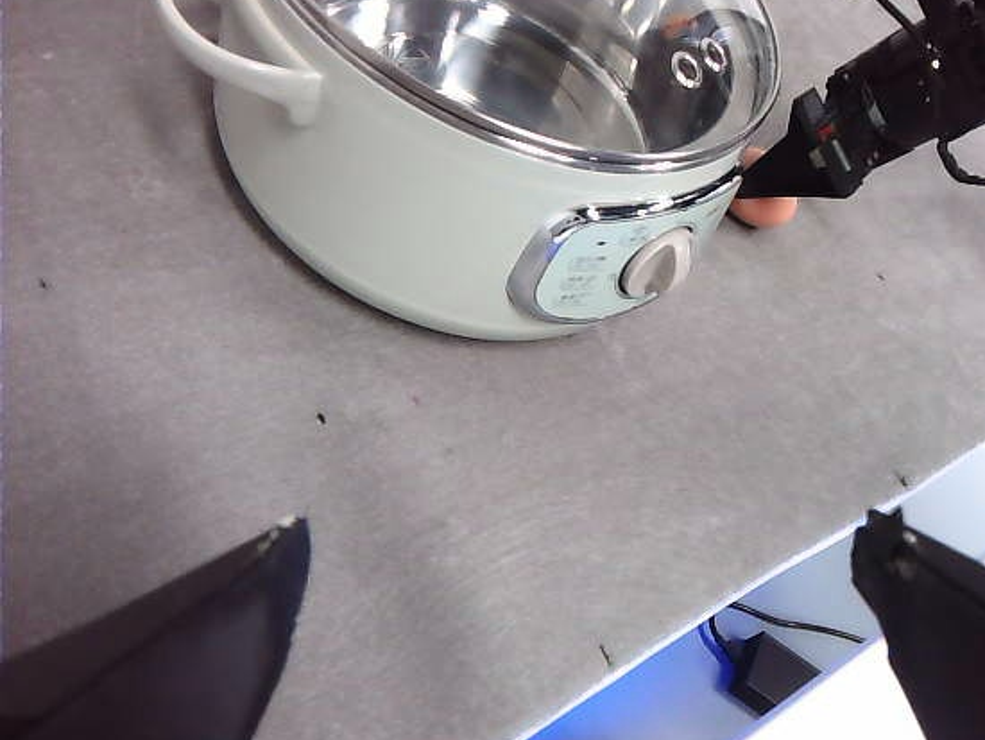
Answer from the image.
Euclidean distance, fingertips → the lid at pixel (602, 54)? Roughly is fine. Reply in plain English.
The distance from the fingertips to the lid is 379 mm.
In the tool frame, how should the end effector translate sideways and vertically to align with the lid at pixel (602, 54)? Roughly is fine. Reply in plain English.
The in-plane displacement from the gripper axis to the lid at pixel (602, 54) amounts to 9 mm right and 81 mm up.
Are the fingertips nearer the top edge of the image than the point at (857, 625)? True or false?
True.
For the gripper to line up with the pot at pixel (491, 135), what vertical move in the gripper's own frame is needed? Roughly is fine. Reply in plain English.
In the eye-in-hand camera, the up/down gap between the gripper's aim and the pot is 51 mm up.
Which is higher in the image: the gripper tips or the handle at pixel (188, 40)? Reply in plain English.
The handle at pixel (188, 40) is higher in the image.
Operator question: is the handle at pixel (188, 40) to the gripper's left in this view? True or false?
True
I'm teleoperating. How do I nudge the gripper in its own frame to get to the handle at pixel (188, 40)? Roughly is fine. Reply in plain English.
The TCP reaches the handle at pixel (188, 40) after a tool-frame translation of 132 mm left, 82 mm up and 180 mm forward.
